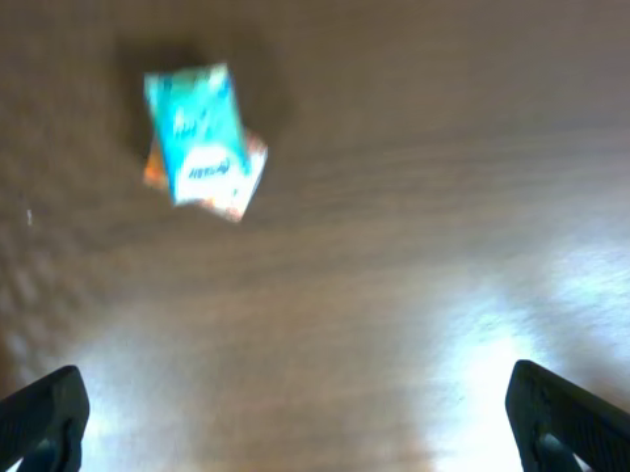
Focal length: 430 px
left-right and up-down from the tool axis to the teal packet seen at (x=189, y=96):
6.8 centimetres to the left, then 3.5 centimetres up
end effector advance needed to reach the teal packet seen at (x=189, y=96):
20.2 centimetres
